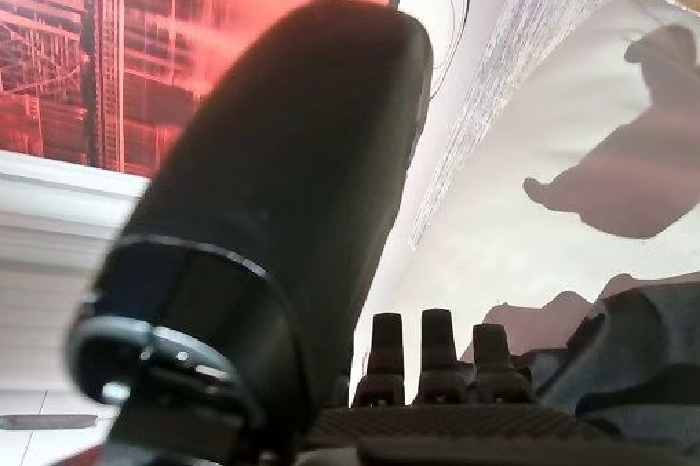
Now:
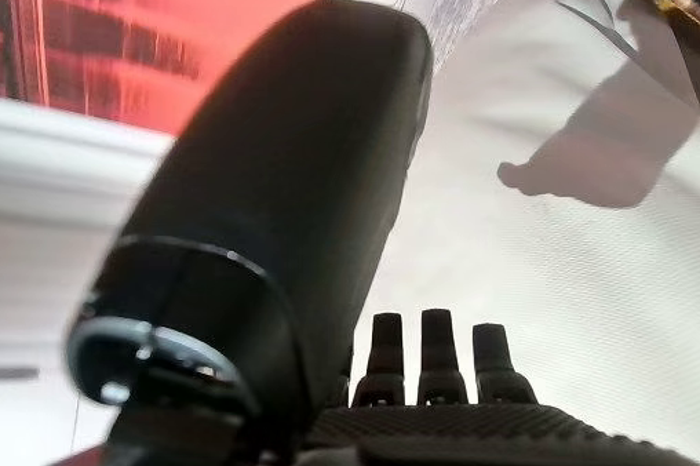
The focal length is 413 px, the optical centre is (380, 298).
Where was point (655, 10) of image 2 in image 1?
out of view
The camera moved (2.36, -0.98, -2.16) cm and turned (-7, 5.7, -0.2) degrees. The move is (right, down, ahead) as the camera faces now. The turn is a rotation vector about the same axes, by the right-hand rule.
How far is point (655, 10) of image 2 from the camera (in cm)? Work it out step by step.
In image 1: out of view, so can't triangulate
Depth by eye ≈ 44.1 cm
